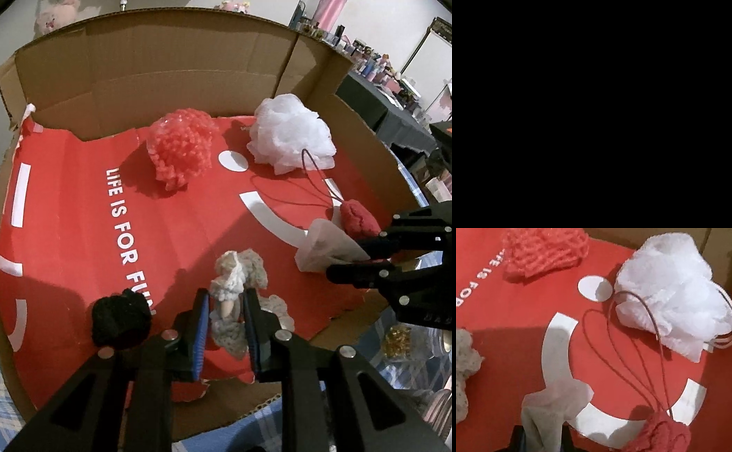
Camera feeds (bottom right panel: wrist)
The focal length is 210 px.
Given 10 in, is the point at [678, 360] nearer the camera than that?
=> yes
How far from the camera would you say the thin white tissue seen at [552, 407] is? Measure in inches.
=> 4.4
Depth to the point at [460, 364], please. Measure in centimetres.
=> 12.5
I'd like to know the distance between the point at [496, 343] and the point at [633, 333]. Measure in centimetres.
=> 11.2
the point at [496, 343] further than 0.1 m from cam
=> yes
